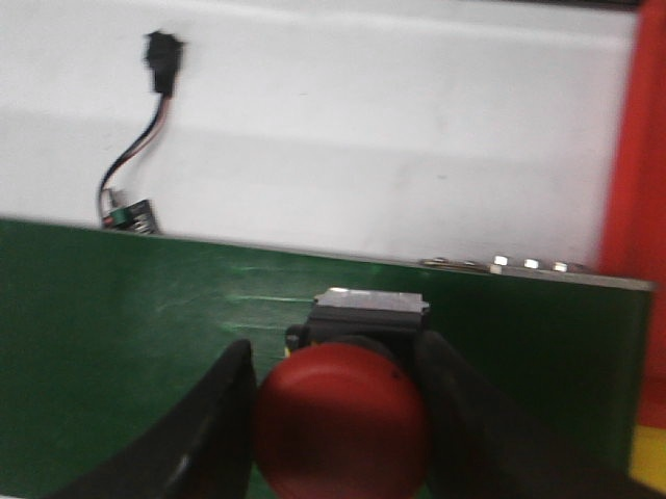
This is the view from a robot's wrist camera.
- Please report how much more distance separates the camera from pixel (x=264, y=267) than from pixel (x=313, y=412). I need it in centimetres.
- 17.5 cm
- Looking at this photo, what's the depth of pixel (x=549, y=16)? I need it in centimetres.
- 32.1 cm
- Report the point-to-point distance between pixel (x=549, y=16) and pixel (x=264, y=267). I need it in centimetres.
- 23.6 cm
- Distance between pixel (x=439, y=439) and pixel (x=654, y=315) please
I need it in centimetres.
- 26.6 cm
